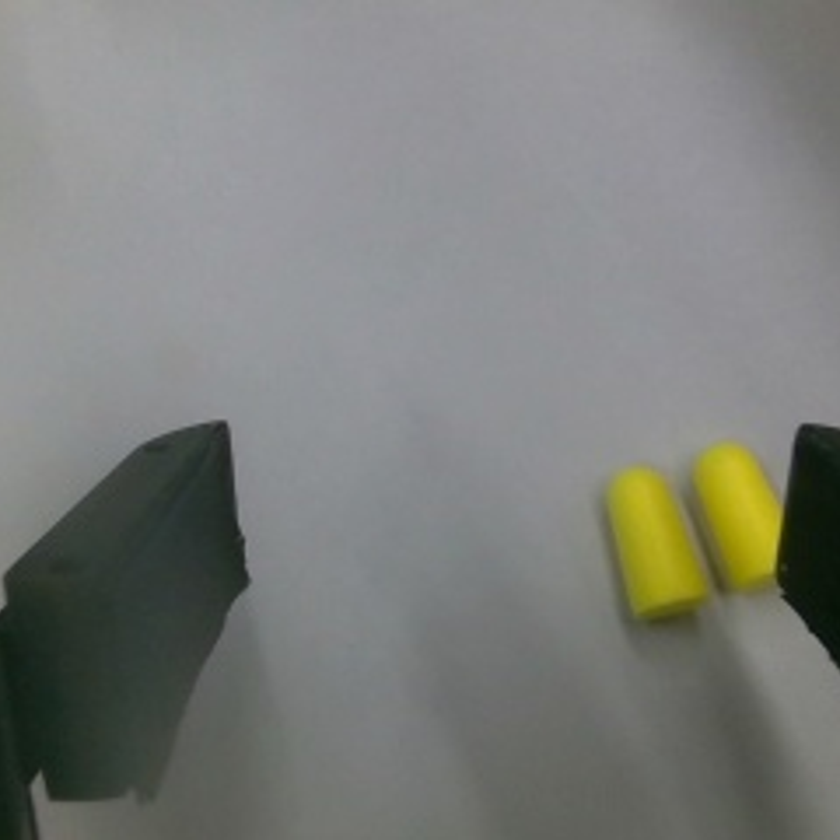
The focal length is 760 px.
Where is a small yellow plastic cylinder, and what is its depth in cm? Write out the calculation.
Position in the image: (666, 579)
Endpoints: (631, 467), (674, 615)
Size in the image = √((674 - 631)² + (615 - 467)²) = 154 px
Real size ≈ 2.5 cm
Depth = focal length · real size / size in the image = 760 · 2.5 / 154 = 12.3 cm
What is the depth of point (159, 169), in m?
0.172
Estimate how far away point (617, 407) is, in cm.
14.2
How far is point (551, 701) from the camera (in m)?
0.122
